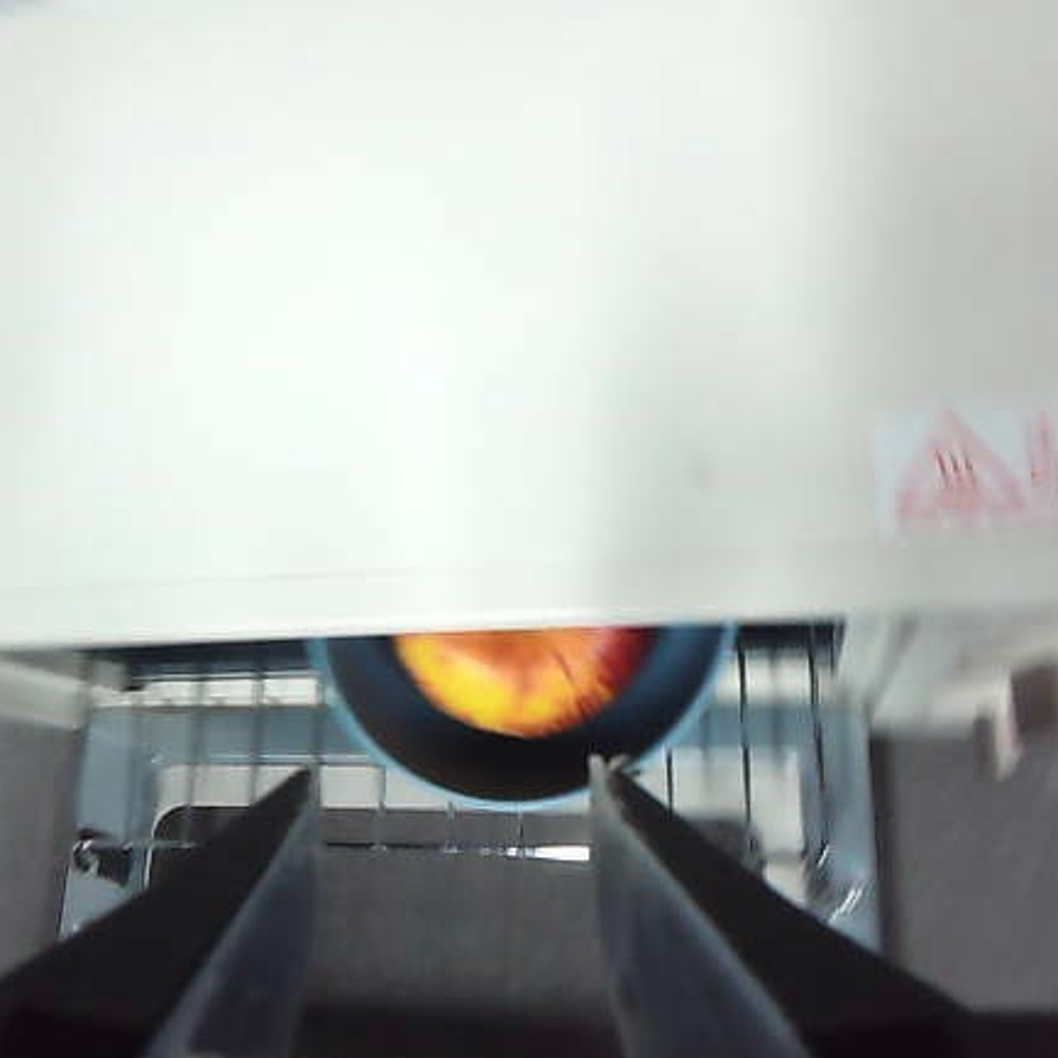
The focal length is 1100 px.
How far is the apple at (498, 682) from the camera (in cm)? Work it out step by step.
Physical size ≈ 5.6 cm
Endpoints: (416, 682), (624, 682)
Size in pixels = 624 - 416 = 208 px
Depth = focal length * physical size / size in pixels = 1100 * 5.6 / 208 = 29.6 cm
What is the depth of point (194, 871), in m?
0.10
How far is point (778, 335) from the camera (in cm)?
22.1
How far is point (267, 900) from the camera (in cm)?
10.0
